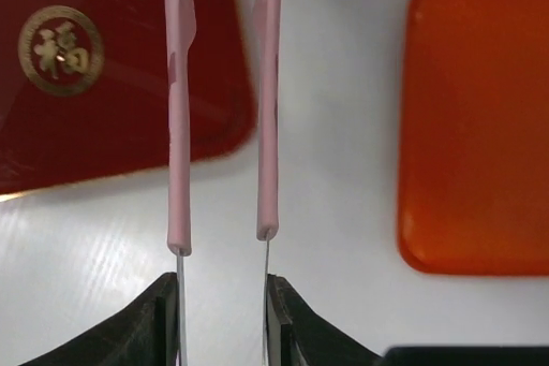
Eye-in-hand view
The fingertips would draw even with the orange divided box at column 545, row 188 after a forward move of 13 centimetres.
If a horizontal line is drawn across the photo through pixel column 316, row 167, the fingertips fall below it.
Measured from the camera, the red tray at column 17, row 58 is 30 centimetres away.
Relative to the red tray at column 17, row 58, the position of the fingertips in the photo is lower.
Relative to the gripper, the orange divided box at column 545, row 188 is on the right.
